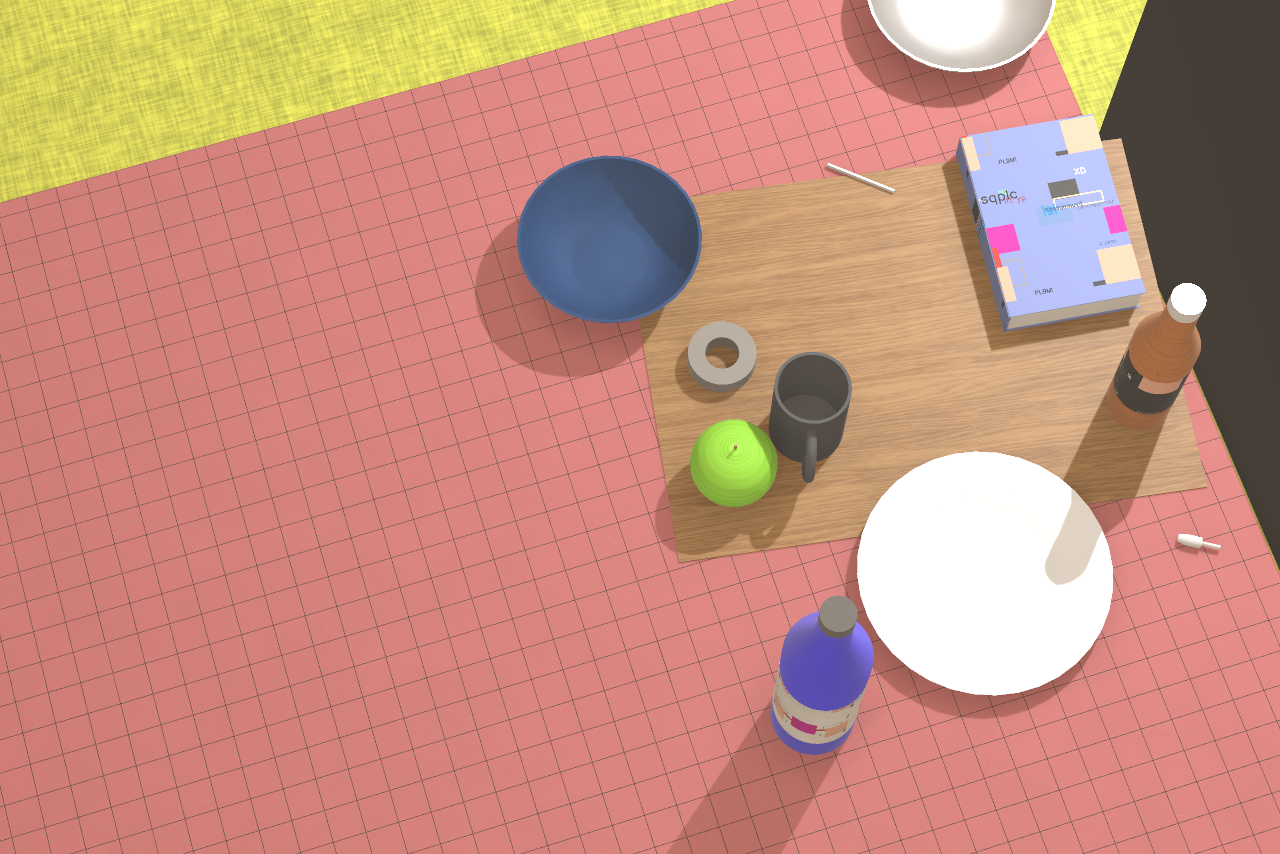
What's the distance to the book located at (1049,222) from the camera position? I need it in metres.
2.42 m
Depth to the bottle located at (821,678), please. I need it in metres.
2.08 m
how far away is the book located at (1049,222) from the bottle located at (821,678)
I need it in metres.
0.58 m
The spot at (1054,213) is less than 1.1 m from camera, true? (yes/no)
No
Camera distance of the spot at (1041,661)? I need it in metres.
2.28 m
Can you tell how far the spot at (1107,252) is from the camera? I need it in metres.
2.41 m
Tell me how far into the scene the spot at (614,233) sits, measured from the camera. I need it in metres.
2.45 m
